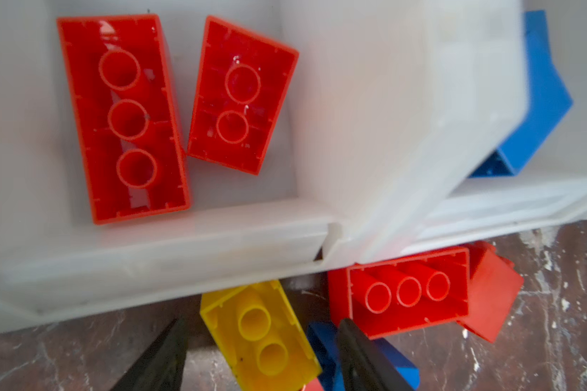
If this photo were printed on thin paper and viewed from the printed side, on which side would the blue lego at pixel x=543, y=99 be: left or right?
right

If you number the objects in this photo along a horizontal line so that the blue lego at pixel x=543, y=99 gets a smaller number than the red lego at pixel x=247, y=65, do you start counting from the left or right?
right

